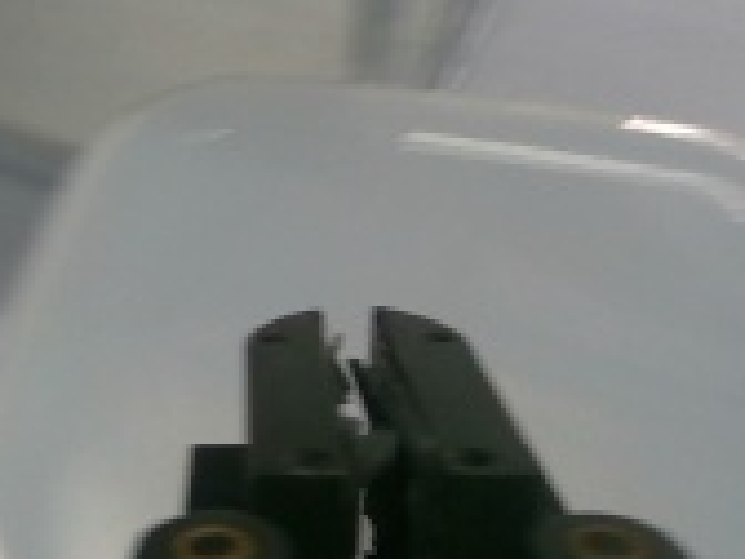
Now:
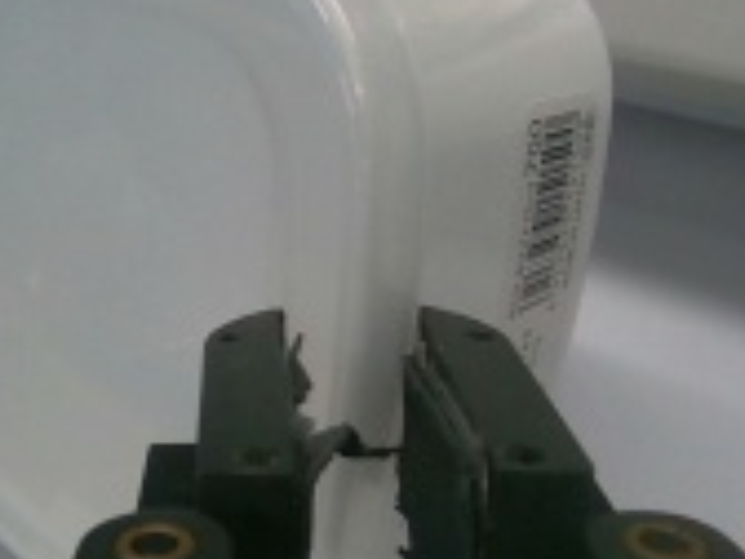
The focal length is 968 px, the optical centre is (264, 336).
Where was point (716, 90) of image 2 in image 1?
out of view
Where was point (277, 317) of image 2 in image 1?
moved
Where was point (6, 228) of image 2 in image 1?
out of view
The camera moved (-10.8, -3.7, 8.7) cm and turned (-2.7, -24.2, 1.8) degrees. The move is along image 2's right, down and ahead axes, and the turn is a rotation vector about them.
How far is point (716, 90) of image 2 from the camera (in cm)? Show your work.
In image 1: out of view, so can't triangulate
Depth ≈ 19.5 cm
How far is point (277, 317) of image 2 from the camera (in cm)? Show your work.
In image 1: it moved, so can't triangulate
Depth ≈ 11.0 cm
